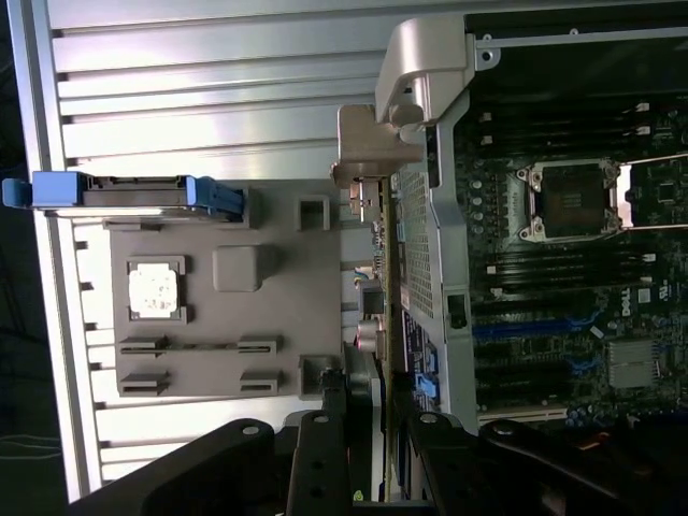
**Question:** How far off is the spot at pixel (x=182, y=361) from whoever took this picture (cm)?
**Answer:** I'd say 40.7 centimeters.

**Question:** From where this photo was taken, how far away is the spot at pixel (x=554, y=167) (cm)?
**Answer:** It's 38.8 centimeters away.

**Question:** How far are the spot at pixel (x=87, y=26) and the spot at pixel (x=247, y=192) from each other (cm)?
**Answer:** It comes to 23.2 centimeters.

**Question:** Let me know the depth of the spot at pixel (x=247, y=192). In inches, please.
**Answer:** It's 14.2 inches away.

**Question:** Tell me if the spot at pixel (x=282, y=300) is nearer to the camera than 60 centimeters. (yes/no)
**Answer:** Yes

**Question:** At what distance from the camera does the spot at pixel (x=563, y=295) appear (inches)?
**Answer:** Its depth is about 15.6 inches.

